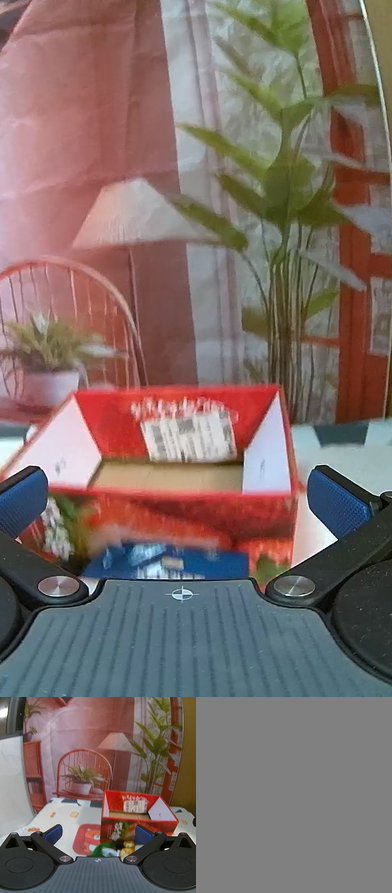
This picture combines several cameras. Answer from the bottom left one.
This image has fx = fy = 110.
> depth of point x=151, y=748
around 68.7 centimeters
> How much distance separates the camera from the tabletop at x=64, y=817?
around 56.4 centimeters
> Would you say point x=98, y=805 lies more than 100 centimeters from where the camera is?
no
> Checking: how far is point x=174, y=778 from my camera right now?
around 73.4 centimeters
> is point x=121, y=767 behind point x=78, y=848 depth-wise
yes
